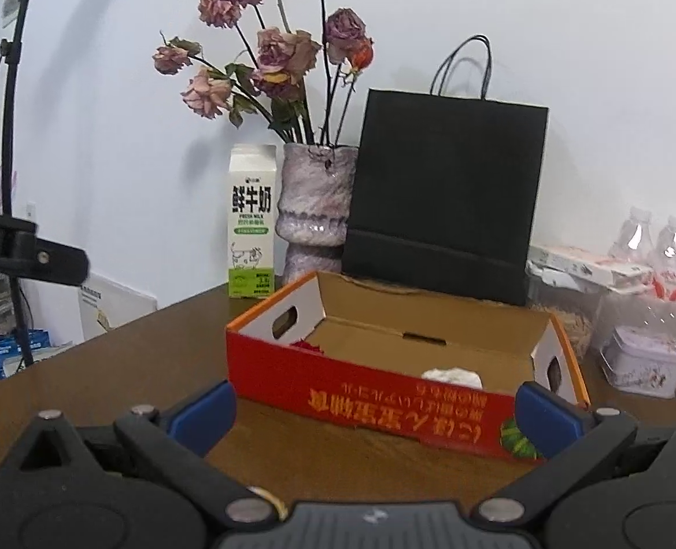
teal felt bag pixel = No teal felt bag in this image.
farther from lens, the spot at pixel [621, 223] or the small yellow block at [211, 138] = No small yellow block visible.
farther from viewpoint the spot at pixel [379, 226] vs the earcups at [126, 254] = Earcups not visible.
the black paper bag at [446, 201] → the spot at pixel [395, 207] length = 7.1 centimetres.
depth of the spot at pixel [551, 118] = 55.0 centimetres.
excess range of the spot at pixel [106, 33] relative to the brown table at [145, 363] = 49.5 centimetres.
